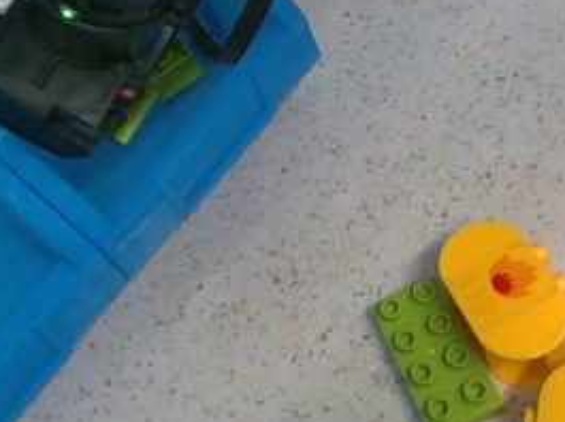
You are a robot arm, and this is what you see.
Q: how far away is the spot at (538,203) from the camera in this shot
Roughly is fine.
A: approx. 0.38 m
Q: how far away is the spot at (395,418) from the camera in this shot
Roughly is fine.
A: approx. 0.35 m
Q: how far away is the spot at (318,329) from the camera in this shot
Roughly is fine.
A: approx. 0.38 m
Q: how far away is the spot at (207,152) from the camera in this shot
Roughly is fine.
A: approx. 0.40 m
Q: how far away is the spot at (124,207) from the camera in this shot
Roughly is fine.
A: approx. 0.39 m
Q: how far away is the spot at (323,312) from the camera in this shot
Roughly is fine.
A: approx. 0.39 m
